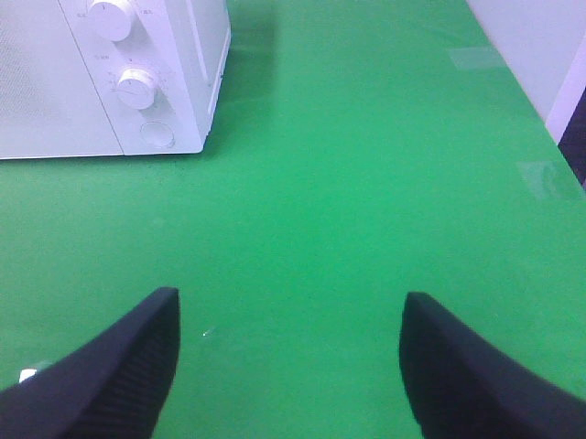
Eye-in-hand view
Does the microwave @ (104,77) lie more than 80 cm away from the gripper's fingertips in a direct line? No
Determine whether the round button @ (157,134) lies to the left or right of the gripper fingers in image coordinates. Left
